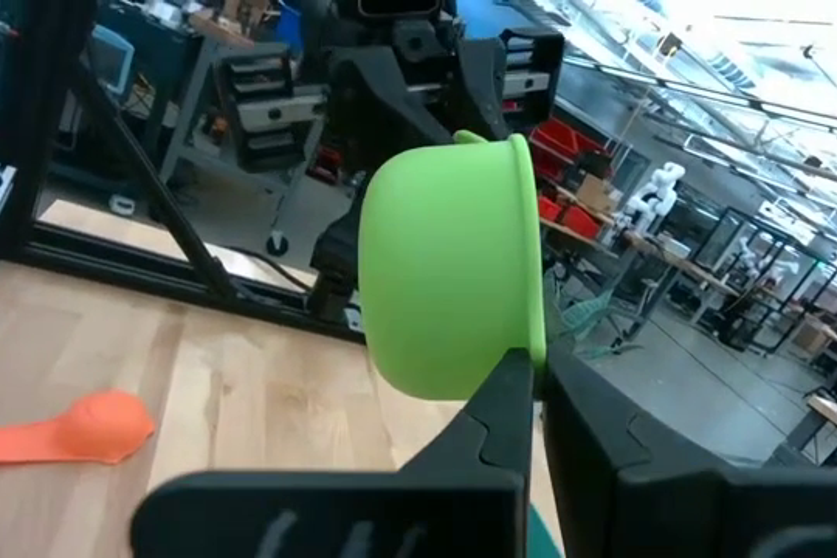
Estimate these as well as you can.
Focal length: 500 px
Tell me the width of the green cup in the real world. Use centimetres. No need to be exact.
4 centimetres
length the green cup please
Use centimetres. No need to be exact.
6 centimetres
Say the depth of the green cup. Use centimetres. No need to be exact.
11 centimetres
